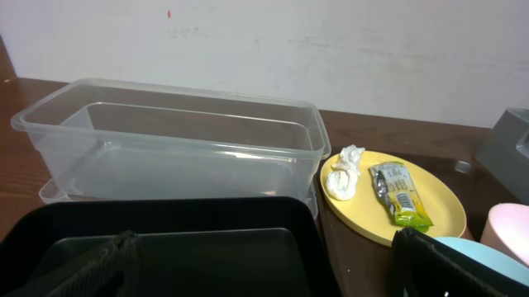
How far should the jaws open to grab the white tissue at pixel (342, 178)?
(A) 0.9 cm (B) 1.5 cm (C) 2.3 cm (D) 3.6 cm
D
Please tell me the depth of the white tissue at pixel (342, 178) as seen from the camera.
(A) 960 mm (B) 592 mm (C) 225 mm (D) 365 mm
D
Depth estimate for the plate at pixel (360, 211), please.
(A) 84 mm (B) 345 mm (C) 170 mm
B
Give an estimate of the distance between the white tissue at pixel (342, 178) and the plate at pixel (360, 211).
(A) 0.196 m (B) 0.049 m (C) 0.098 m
B
